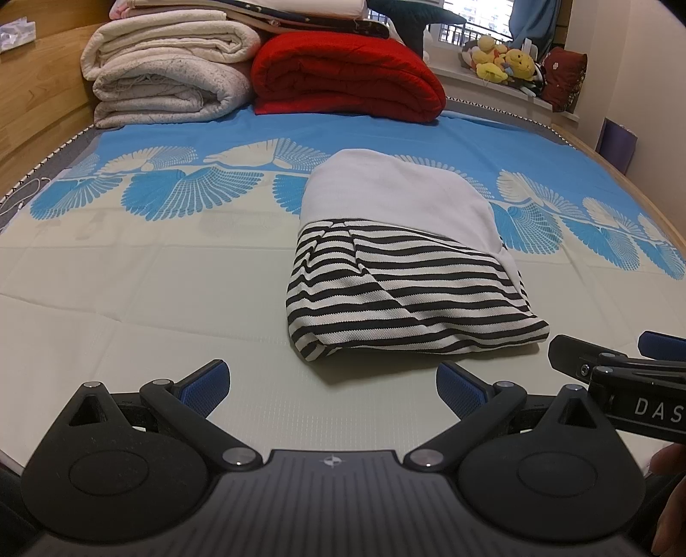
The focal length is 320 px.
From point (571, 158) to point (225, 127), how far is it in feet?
3.946

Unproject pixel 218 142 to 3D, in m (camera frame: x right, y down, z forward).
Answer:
(-0.267, -0.324, 0.639)

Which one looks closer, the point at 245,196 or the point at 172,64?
the point at 245,196

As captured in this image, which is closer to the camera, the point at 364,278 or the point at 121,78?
the point at 364,278

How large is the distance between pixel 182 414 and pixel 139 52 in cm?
105.4

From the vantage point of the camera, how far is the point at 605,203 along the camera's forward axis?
0.671 meters

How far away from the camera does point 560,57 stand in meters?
1.005

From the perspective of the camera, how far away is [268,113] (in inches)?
31.55

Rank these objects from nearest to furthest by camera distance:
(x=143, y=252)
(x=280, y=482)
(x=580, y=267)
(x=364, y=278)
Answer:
(x=280, y=482) < (x=364, y=278) < (x=143, y=252) < (x=580, y=267)

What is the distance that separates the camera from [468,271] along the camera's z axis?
0.292 metres

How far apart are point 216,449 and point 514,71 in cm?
177.2

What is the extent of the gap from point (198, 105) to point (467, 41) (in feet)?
6.196

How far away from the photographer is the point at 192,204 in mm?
454

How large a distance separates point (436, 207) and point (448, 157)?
0.412 metres

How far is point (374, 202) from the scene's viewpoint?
33.6 cm

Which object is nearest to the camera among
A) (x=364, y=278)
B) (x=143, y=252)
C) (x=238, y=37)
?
(x=364, y=278)

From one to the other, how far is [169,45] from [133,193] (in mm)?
565

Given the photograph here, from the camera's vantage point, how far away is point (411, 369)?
28.5cm

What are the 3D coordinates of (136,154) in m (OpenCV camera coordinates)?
(-0.470, -0.311, 0.601)

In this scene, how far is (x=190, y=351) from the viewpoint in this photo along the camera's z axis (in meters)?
0.281

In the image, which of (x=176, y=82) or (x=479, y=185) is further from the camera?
(x=176, y=82)

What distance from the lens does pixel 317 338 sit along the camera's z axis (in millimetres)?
249

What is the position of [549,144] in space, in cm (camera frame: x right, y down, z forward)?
(84.3, -55.7, 96.4)
